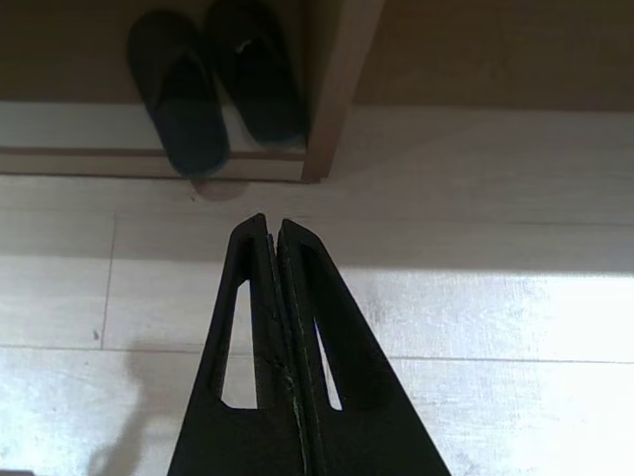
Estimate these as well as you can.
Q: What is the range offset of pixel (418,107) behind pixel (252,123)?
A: 170 millimetres.
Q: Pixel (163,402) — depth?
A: 670 millimetres.
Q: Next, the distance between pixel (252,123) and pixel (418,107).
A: 297 millimetres.
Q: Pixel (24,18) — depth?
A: 765 millimetres.
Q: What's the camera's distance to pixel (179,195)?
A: 784 millimetres.
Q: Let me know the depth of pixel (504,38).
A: 983 millimetres.
